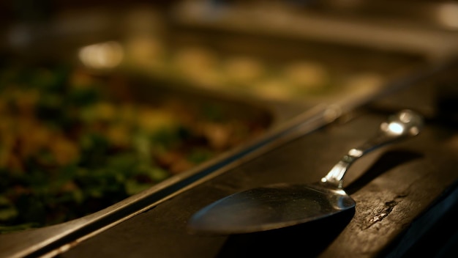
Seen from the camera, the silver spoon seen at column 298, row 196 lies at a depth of 47.1 centimeters.
